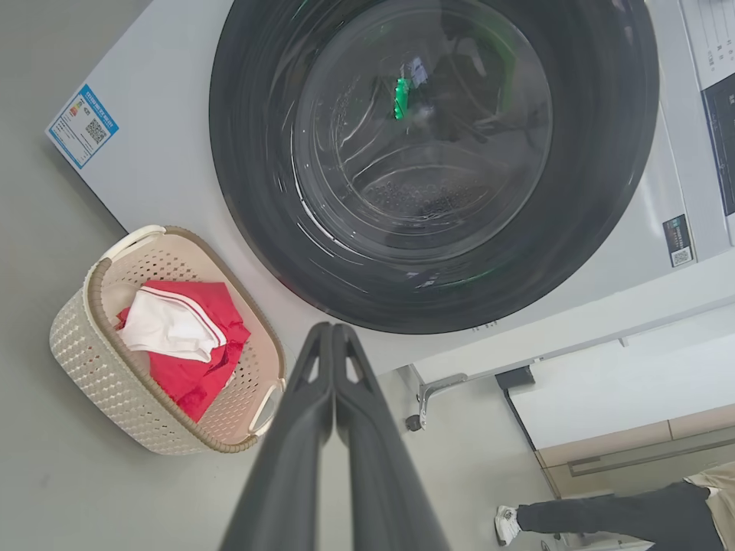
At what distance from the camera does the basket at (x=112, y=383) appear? 38.2cm.
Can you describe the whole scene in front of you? A light-coloured washing machine with a large round dark-rimmed door fills much of the view, which appears tilted. Beside it on a grey floor is a cream basket holding red and white clothes. Your gripper fingers are at the bottom, and part of a person in dark trousers is visible in the lower right corner.
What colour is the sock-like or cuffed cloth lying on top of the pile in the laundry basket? White with red stripes
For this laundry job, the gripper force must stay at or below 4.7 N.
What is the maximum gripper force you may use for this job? 4.7 N
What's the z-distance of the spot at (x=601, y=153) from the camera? 40.5cm.
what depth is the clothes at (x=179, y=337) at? 46.2cm.
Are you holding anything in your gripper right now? No, the gripper is empty
